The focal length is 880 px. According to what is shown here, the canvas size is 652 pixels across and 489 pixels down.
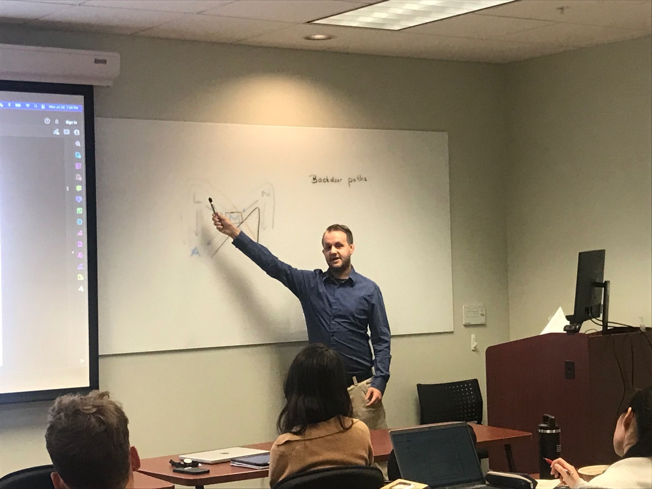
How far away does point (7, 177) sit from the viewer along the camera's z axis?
4430mm

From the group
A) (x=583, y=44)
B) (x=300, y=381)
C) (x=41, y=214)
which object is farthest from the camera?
(x=583, y=44)

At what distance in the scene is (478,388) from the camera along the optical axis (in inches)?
229

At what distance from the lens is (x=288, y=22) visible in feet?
15.1

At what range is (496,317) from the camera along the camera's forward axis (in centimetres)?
610

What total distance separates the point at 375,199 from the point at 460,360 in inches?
49.6

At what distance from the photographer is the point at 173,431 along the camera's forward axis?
16.1ft

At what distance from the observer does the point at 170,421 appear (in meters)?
4.90

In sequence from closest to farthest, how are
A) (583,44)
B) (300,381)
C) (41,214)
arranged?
(300,381) → (41,214) → (583,44)

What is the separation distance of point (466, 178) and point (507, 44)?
3.18 ft

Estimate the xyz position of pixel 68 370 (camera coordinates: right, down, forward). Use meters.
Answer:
(-1.33, 0.65, 4.56)

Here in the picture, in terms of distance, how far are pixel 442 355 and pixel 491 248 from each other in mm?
841

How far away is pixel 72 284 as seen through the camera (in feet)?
15.0

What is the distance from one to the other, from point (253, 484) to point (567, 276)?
239 cm

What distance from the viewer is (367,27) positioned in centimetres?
486

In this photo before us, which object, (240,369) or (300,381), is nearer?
(300,381)

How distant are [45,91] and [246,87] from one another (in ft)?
3.85

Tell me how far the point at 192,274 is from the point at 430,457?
240 cm

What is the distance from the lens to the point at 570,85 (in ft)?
18.6

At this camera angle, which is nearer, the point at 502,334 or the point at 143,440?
the point at 143,440

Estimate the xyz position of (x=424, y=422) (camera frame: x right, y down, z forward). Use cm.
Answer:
(63, 114, 565)

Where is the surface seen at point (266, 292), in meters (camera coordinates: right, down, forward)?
(-0.35, 0.28, 5.19)

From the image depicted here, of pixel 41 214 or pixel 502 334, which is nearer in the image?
pixel 41 214
